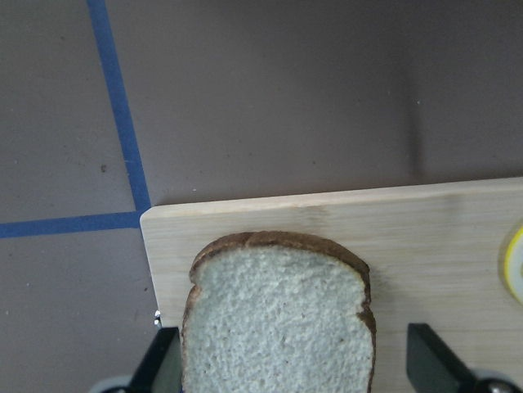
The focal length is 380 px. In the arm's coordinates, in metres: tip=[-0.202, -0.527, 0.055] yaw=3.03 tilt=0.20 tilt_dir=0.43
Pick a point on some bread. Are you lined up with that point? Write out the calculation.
Bread: at (279, 319)
Going straight down, the gripper lands at: (296, 303)
Gap right in the picture ≈ -0.009 m
Gap up in the picture ≈ -0.010 m
Picture right, in the arm's axes = (cos(yaw), sin(yaw)) = (cos(3.03), sin(3.03)) = (-0.994, 0.111)
Picture up, in the arm's axes = (-sin(yaw), cos(yaw)) = (-0.111, -0.994)
Move = gap right × picture right + gap up × picture up = -0.009 × (-0.994, 0.111) + (-0.010) × (-0.111, -0.994) = (0.010, 0.009) m
Goal = tip + move = (-0.202, -0.527) + (0.010, 0.009) = (-0.192, -0.518) m
Length of the move = √(0.010² + 0.009²) = 0.013 m
Lined up (within 0.02 m)? 0.013 < 0.02, so yes
